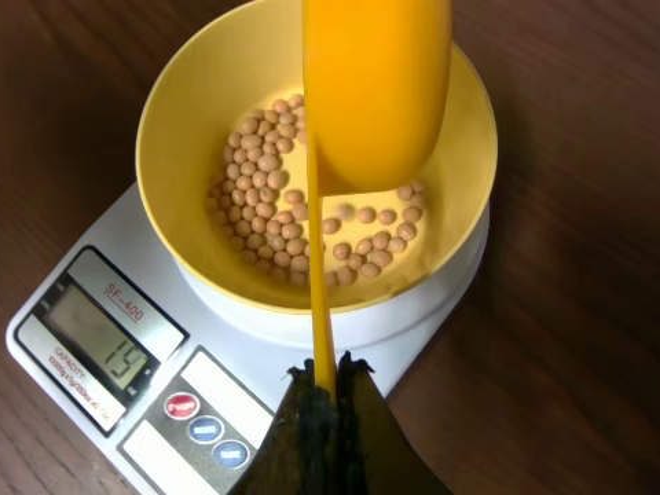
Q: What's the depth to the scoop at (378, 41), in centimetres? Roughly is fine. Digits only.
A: 10
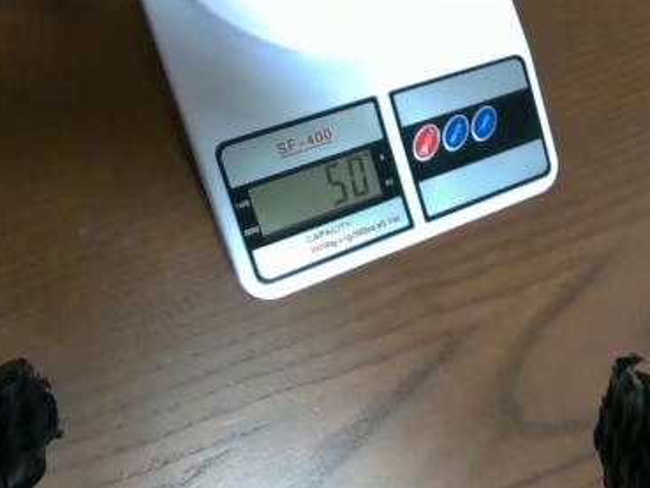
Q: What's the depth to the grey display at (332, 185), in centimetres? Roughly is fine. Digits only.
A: 22
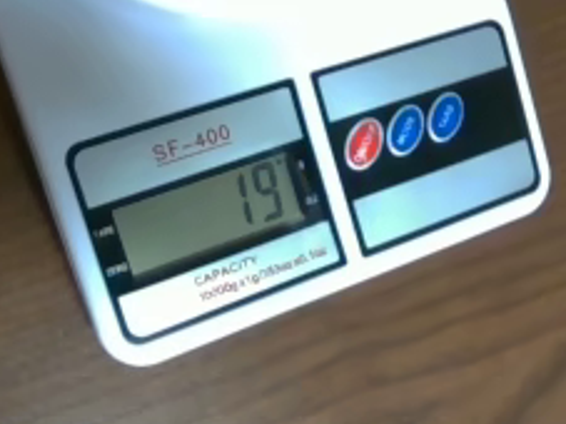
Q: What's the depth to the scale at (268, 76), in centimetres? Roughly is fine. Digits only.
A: 23
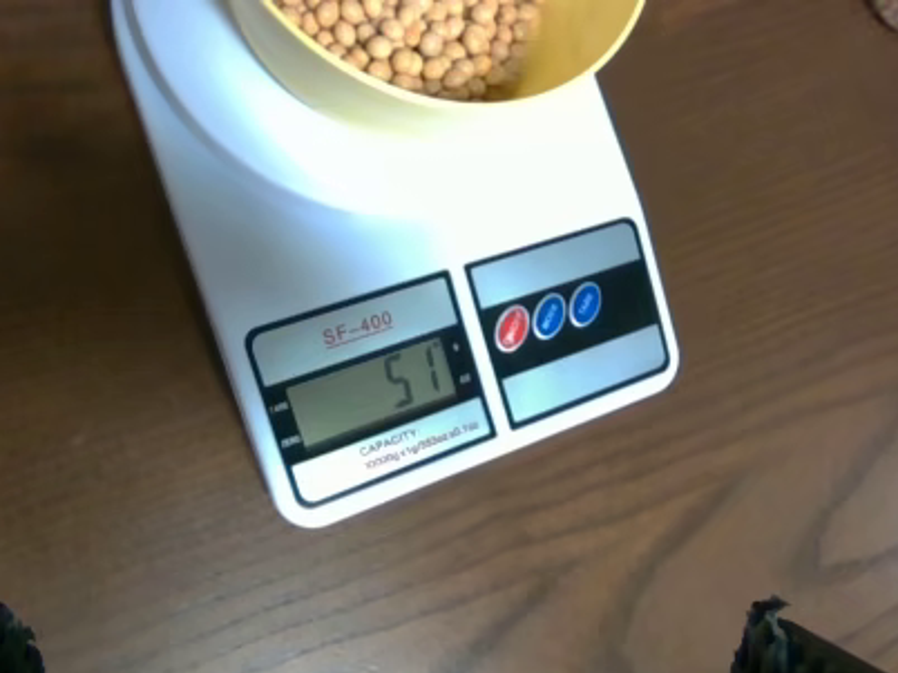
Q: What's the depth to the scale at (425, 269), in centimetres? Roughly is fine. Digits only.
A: 23
